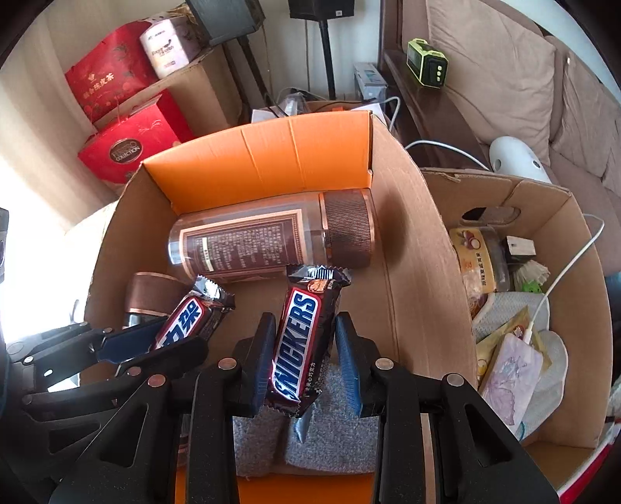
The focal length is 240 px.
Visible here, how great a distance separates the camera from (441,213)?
0.714 feet

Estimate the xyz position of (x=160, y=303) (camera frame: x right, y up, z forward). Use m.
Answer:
(-0.110, -0.035, 0.157)

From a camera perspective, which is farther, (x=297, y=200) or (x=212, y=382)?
(x=297, y=200)

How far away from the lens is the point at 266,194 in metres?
0.244

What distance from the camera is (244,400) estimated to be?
0.063m

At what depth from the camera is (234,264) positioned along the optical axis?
0.169 m

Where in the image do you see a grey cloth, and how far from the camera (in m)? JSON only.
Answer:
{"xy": [334, 438], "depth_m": 0.128}

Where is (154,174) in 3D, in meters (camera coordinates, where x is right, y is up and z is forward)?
(-0.158, 0.087, 0.205)

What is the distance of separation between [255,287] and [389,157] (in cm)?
16.0

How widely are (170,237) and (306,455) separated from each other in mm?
197

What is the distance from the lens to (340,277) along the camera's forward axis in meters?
0.127

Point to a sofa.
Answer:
(505, 78)

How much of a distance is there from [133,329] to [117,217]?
0.406 feet

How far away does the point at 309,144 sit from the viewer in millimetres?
195

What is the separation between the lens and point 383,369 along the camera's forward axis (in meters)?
0.072

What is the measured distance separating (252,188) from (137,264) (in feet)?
0.463

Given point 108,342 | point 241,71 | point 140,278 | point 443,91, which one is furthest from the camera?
point 241,71

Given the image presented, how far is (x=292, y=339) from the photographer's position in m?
0.110

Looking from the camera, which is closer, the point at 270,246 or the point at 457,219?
the point at 270,246
